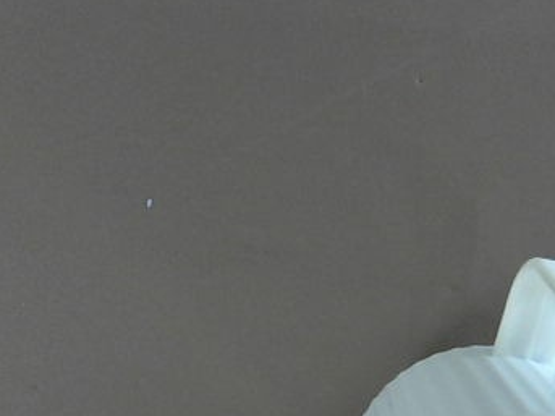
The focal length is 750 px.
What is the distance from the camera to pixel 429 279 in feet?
0.785

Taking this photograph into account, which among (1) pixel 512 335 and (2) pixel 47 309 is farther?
(2) pixel 47 309

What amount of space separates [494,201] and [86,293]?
136mm

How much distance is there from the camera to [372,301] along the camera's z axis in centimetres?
24.1

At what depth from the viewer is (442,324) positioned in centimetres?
23.9

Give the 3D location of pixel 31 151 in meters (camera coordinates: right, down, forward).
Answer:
(-0.080, -0.018, 0.251)

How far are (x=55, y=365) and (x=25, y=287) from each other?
2.8 cm

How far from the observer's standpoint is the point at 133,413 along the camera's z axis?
0.824 feet

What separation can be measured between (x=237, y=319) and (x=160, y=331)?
0.026 meters

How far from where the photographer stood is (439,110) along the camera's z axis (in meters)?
0.238

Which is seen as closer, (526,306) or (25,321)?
(526,306)

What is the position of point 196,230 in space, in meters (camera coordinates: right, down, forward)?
(-0.026, 0.007, 0.247)

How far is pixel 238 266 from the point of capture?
246 mm

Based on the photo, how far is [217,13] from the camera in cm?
24.4

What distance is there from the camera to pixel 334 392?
0.800 feet

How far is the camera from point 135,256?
0.249 m

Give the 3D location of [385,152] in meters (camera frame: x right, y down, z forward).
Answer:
(0.035, -0.017, 0.240)

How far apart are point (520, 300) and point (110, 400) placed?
0.453 ft

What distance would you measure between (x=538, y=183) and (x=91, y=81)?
0.146 meters

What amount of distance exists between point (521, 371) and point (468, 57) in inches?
3.86
